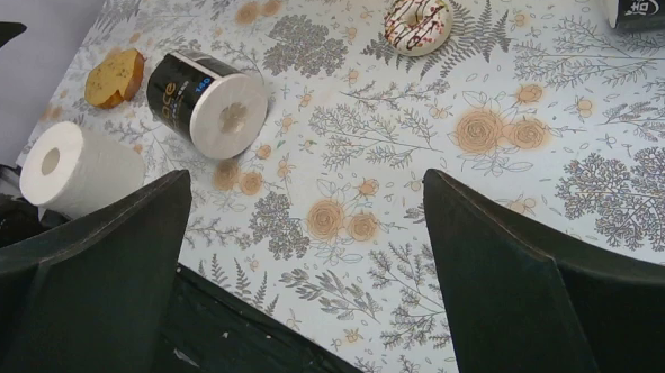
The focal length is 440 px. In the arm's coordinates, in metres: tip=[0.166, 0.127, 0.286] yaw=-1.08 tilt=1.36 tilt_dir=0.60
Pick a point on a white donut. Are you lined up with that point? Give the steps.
White donut: pixel (418, 25)
Going straight down, the gripper lands at: (464, 275)
Offset right in the picture ≈ -0.004 m
Offset up in the picture ≈ 0.240 m
Picture right, in the arm's axes = (cos(yaw), sin(yaw)) = (cos(-1.08), sin(-1.08)) = (0.471, -0.882)
Picture up, in the arm's axes = (-sin(yaw), cos(yaw)) = (0.882, 0.471)
Move = offset right * picture right + offset up * picture up = -0.004 * (0.471, -0.882) + 0.240 * (0.882, 0.471) = (0.210, 0.117) m
Target = tip + move = (0.166, 0.127) + (0.210, 0.117) = (0.376, 0.244) m
Length of the move = sqrt(0.210^2 + 0.117^2) = 0.240 m
Lined up (within 0.02 m)? 0.240 >= 0.02, so no
